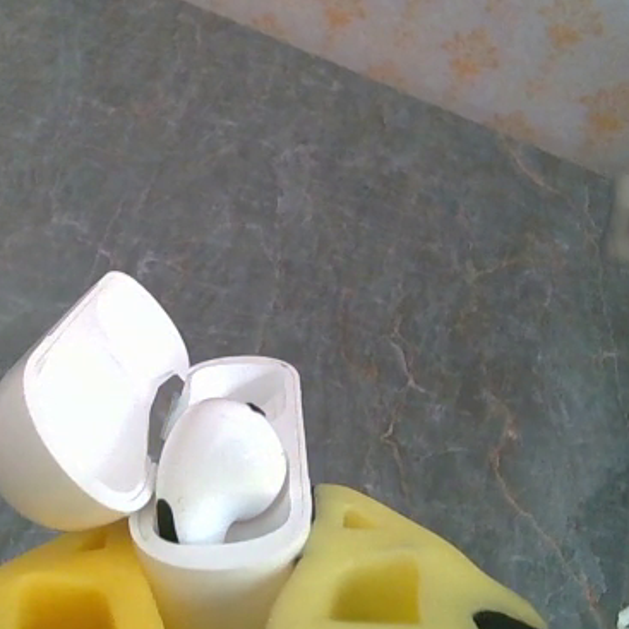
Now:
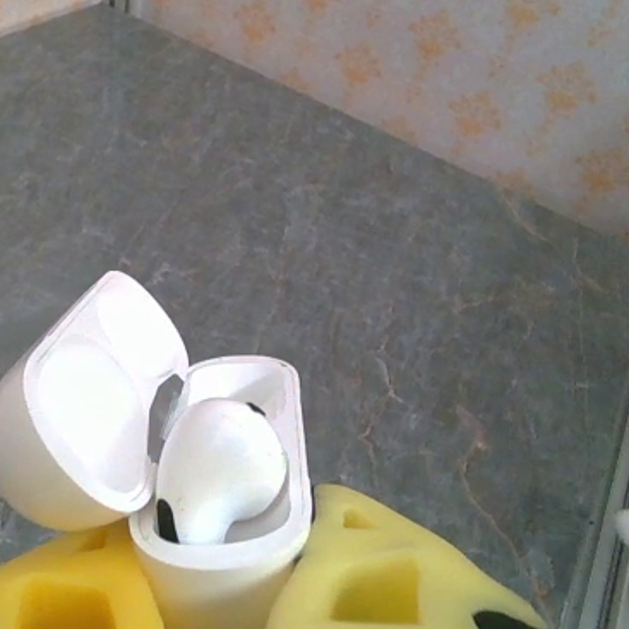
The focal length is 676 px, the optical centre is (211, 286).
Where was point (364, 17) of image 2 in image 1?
out of view
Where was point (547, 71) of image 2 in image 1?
[550, 2]
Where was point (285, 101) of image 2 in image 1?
[263, 51]
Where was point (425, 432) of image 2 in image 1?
[452, 425]
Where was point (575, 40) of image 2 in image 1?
out of view
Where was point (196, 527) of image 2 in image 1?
moved
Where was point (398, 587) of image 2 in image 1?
on the gripper
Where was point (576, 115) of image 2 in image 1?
[582, 50]
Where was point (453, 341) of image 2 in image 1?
[470, 316]
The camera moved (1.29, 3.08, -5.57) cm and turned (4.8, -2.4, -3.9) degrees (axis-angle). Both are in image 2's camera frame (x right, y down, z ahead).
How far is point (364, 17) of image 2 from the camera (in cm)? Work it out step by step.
Match in image 1: out of view, so can't triangulate
Depth ≈ 73.9 cm
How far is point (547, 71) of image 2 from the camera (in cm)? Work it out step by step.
Match in image 1: (550, 2)
Lens distortion: small
With the camera's turn undone = (550, 2) rotated by (-4.8, 2.4, 3.9) degrees = (592, 85)
Disparity in x = 592 - 547 = 45 px
Pixels from centre = 592 - 211 = 381 px
Depth = (focal length × move right - pixels from centre × move ahead) / disparity = (676 × 1.29 - 381 × (-5.57)) / 45 = (872.04 - (-2122.17)) / 45 = 2994.21 / 45 = 66.5 cm
